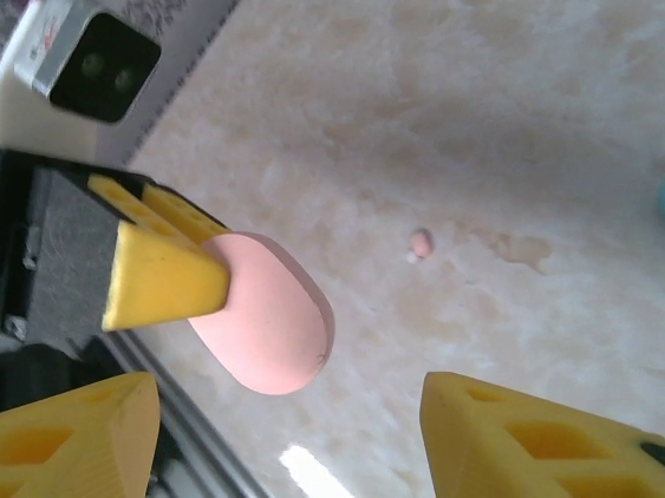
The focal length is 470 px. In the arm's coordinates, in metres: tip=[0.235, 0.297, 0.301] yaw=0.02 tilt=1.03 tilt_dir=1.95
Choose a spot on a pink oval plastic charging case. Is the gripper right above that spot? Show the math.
Pink oval plastic charging case: pixel (263, 315)
Going straight down, the gripper lands at: (501, 439)
Error right in the picture ≈ -0.032 m
Error up in the picture ≈ 0.031 m
Picture right, in the arm's axes = (cos(yaw), sin(yaw)) = (cos(0.02), sin(0.02)) = (1.000, 0.020)
Picture up, in the arm's axes = (-sin(yaw), cos(yaw)) = (-0.020, 1.000)
Move = error right · picture right + error up · picture up = -0.032 · (1.000, 0.020) + 0.031 · (-0.020, 1.000) = (-0.033, 0.030) m
New position = tip + move = (0.235, 0.297) + (-0.033, 0.030) = (0.202, 0.327) m
Length of the move = √((-0.033)² + 0.030²) = 0.045 m
Lined up (within 0.02 m)? 0.045 ≥ 0.02, so no
